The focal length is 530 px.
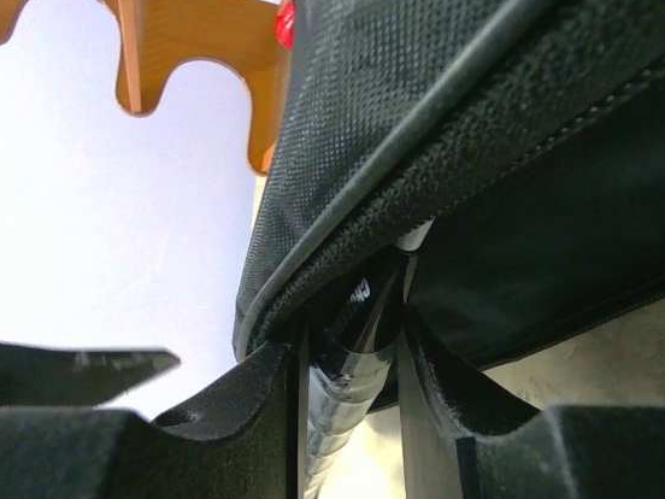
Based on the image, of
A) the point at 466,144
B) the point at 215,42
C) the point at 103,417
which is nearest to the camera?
the point at 103,417

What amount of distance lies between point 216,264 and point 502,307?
1.523 feet

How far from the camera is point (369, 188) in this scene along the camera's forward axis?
75 mm

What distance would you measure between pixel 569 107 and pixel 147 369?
0.626 feet

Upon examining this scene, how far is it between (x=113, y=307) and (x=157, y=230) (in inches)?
3.87

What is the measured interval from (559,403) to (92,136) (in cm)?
53.3

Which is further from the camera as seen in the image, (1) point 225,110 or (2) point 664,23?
(1) point 225,110

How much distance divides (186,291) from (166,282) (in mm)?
23

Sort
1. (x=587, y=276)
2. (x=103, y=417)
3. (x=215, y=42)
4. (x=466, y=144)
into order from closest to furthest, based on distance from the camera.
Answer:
(x=103, y=417), (x=466, y=144), (x=587, y=276), (x=215, y=42)

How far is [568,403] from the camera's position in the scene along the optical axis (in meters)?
0.154

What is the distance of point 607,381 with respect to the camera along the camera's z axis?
0.141m

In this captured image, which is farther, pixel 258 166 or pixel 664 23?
pixel 258 166

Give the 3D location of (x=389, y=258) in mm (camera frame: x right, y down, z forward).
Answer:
(13, 2, 120)

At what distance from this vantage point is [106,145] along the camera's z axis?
0.557 meters

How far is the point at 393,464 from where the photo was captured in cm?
25.5

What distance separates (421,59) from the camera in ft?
0.203

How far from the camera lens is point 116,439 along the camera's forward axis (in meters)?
0.035

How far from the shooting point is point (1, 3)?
499 mm

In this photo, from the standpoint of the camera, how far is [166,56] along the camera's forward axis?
545 mm

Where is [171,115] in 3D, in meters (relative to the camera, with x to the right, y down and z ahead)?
(-0.168, -0.141, 0.562)

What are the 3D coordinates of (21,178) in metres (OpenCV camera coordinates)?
(-0.317, -0.071, 0.549)

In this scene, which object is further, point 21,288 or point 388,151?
point 21,288

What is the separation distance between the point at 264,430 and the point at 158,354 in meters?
0.151
